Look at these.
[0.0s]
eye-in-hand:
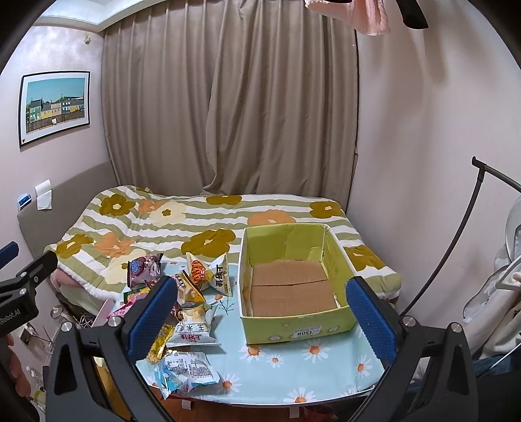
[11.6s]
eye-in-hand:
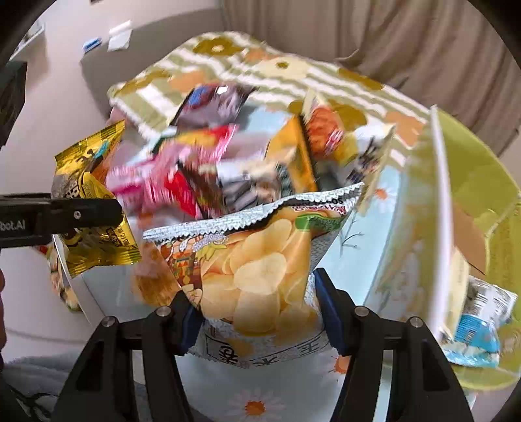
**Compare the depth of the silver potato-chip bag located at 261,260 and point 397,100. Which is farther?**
Point 397,100.

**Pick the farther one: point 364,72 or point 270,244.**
Point 364,72.

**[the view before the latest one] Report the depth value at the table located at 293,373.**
314 millimeters.

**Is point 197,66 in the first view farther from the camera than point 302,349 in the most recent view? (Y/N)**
Y.

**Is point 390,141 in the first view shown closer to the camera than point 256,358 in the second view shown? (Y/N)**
N.

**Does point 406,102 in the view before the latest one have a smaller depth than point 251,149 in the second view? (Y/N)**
N.

